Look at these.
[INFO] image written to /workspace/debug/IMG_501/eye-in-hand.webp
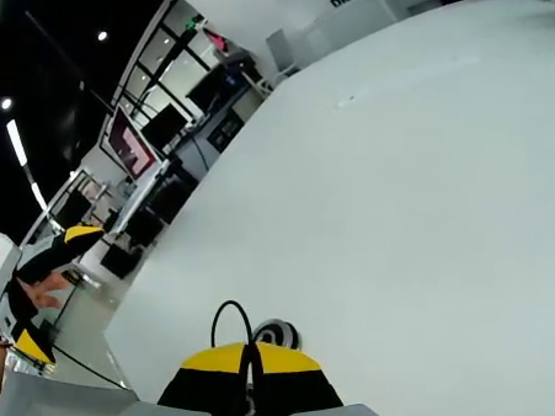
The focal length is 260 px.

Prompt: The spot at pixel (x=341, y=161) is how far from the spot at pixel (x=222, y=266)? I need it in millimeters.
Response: It comes to 213 mm.

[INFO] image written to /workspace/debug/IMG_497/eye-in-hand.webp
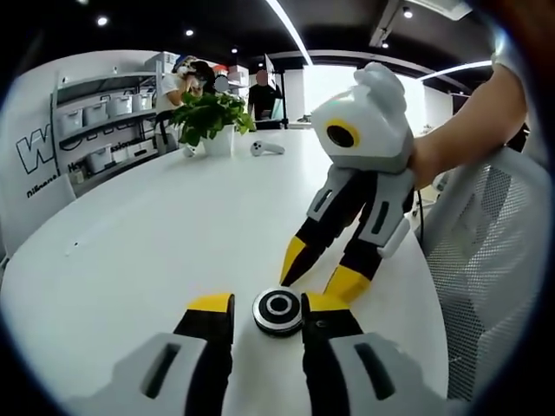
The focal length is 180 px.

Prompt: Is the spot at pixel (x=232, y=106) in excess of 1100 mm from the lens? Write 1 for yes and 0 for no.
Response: 0

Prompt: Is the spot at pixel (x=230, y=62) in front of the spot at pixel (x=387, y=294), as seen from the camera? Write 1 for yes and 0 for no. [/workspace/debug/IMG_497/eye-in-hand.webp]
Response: 0

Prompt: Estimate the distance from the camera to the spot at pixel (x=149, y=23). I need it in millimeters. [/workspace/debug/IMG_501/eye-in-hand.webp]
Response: Looks like 2681 mm.

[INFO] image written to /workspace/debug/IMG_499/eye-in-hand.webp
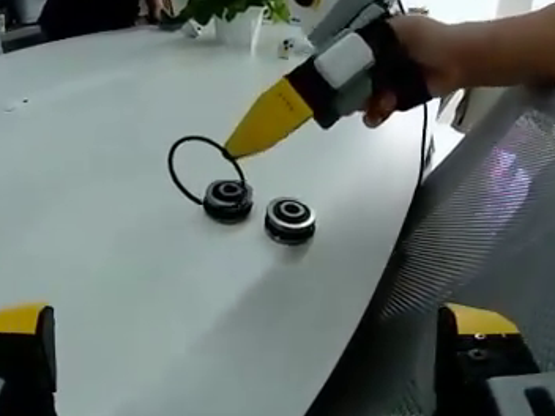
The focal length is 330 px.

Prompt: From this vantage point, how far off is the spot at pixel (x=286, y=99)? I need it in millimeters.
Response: That's 166 mm.

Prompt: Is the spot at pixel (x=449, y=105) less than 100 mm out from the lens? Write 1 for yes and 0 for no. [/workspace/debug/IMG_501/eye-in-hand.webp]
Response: 0

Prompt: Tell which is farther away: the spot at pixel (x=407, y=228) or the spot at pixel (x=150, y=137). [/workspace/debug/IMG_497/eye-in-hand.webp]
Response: The spot at pixel (x=150, y=137) is the farther one.

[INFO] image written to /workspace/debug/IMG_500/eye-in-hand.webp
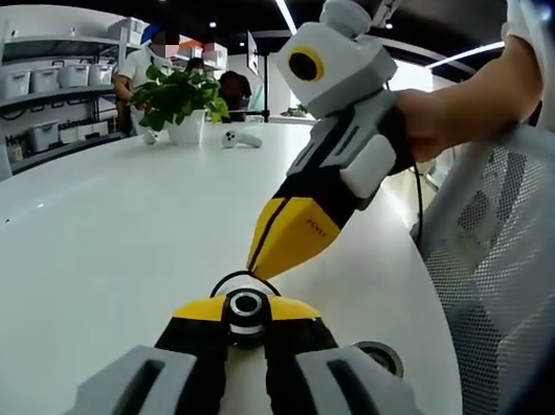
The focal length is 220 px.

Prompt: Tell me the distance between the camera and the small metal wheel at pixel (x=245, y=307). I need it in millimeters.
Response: The small metal wheel at pixel (x=245, y=307) sits about 119 mm away.

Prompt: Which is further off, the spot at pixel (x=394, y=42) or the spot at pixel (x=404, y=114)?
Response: That would be the spot at pixel (x=394, y=42).

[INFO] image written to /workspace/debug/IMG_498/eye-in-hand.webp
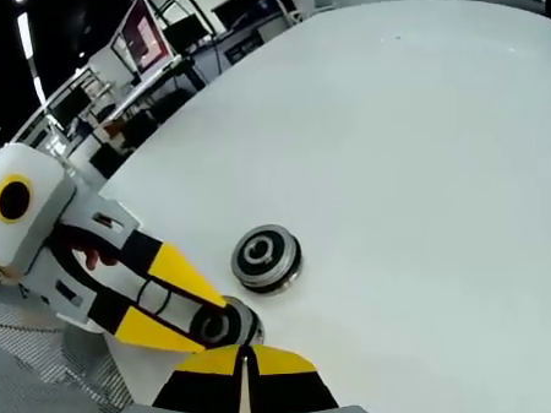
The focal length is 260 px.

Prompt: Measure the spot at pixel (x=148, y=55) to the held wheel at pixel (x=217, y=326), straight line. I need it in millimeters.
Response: That's roughly 839 mm.

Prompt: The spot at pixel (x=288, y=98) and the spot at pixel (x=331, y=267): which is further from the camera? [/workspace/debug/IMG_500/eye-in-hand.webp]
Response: The spot at pixel (x=288, y=98) sits farther back.

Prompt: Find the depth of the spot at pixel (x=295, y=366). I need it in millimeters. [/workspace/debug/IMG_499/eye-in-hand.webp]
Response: Its depth is about 185 mm.

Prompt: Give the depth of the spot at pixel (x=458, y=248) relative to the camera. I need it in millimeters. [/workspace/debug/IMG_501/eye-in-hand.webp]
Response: Roughly 155 mm.

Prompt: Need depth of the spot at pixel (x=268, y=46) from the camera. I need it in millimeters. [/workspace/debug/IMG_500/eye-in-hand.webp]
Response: Looks like 4554 mm.

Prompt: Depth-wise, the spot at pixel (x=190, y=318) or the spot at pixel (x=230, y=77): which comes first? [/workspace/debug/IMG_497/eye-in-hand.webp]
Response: The spot at pixel (x=190, y=318), it seems.

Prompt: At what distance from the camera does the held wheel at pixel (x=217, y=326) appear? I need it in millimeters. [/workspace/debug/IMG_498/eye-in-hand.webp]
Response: Close to 127 mm.

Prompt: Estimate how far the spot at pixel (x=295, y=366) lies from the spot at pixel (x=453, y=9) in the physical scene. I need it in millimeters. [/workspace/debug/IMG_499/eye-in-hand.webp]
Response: roughly 5775 mm

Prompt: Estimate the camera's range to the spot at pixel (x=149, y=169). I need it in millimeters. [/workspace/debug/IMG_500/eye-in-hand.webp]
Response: 431 mm or so.

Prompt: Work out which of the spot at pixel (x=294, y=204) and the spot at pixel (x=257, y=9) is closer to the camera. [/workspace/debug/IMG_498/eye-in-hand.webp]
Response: The spot at pixel (x=294, y=204) is closest.

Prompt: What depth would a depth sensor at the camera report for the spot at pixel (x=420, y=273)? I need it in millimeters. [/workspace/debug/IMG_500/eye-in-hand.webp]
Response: That's 178 mm.

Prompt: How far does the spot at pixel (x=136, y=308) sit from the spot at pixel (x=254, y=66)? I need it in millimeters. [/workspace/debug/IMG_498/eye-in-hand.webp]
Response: They're about 581 mm apart.

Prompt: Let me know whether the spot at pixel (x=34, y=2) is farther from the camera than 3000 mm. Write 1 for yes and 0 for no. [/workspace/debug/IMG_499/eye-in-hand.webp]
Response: 0

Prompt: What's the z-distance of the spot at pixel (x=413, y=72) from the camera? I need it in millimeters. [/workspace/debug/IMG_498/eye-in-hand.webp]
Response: Maybe 255 mm.

